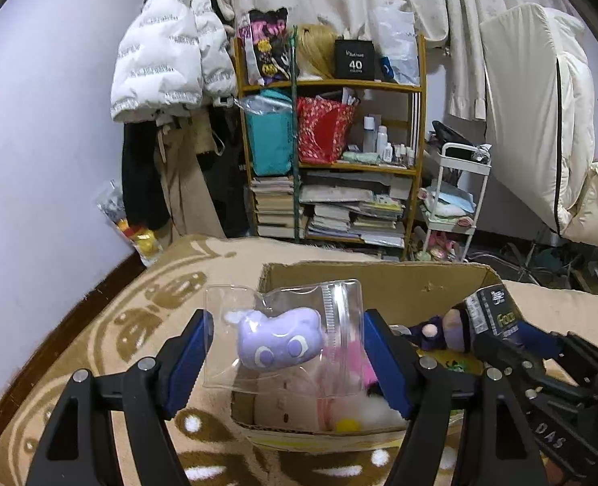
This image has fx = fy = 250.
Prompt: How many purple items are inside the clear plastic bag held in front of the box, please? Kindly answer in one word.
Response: One

Prompt: Depth to pixel column 361, row 397, please. Give it in centimetres. A rough figure will do.
Response: 15

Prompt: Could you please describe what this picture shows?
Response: Black and blue gripper jaws hold a clear bag with a purple item in it above an open cardboard box of colourful things, in a room with a cluttered shelf and hanging clothes.

Prompt: Pixel column 253, row 87 is it farther from camera than the open cardboard box at column 391, row 283?
Response: yes

Prompt: how far is the open cardboard box at column 391, row 283 from pixel column 361, row 397 in real life
Give it in centimetres. A rough figure will do.
Response: 11

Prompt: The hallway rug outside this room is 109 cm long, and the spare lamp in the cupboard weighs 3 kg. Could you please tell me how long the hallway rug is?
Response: The hallway rug is 109 cm long.

Prompt: Tell me how far into the scene pixel column 181, row 220 sits, measured from the camera. Give it in centimetres. A rough figure will do.
Response: 100

